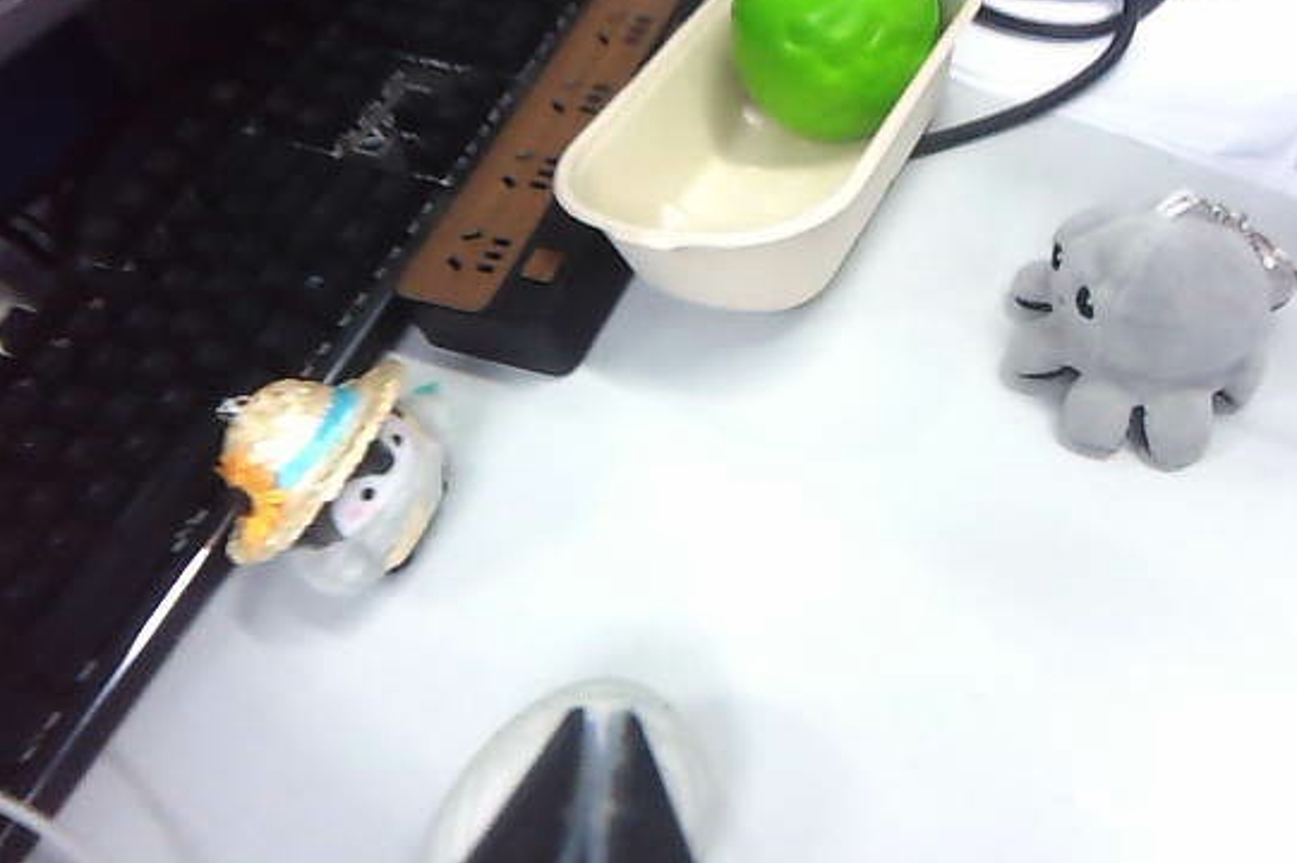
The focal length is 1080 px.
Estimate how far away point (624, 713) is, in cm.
27.1
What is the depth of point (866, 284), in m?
0.399
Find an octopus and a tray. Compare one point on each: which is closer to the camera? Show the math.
Octopus: pixel (1144, 327), depth: about 31.3 cm
Tray: pixel (713, 207), depth: about 43.0 cm
Comparison: 31.3 < 43.0
Closer to the camera: octopus
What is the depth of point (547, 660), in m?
0.331
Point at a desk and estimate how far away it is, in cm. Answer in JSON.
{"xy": [833, 605], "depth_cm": 32.2}
